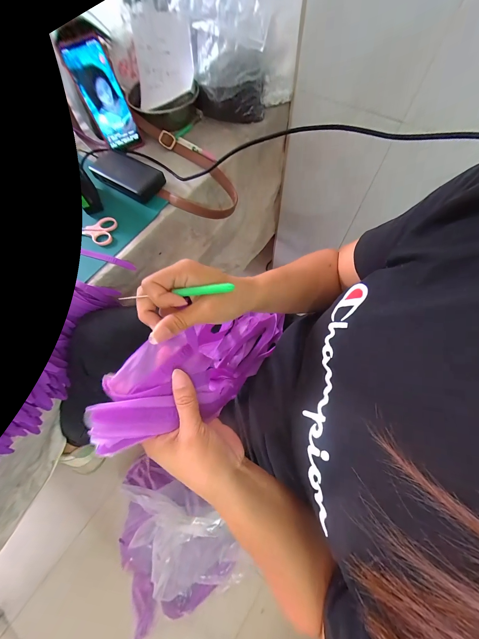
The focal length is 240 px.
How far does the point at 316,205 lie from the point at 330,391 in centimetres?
60.3

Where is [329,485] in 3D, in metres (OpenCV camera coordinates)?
(0.076, 0.140, 0.199)

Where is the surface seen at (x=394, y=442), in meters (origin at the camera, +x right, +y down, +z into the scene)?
(0.110, 0.088, 0.167)

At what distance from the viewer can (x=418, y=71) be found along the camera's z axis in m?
0.240

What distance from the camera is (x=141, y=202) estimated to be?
0.457 m

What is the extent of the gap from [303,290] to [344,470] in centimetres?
21.9

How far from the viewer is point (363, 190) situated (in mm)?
601

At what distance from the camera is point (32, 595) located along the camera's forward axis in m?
0.888

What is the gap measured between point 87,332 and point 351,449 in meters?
0.393

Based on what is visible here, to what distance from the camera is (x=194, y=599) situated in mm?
746

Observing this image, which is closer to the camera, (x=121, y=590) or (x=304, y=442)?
(x=304, y=442)

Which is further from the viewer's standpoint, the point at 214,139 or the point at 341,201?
the point at 341,201

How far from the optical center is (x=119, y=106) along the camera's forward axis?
47.4cm

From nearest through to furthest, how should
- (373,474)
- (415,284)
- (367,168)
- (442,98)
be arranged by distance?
(373,474)
(415,284)
(442,98)
(367,168)

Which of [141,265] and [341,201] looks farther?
[341,201]

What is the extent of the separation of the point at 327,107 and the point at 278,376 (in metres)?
0.345

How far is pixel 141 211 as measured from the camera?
457mm

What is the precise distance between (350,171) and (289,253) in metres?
0.518

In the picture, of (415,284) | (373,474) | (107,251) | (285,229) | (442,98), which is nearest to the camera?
(373,474)

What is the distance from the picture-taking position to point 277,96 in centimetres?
52.6

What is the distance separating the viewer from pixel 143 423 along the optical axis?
0.710 ft

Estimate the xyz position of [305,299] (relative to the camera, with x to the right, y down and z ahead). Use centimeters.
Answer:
(9.7, -3.0, 34.6)

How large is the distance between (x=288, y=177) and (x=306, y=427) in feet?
1.784
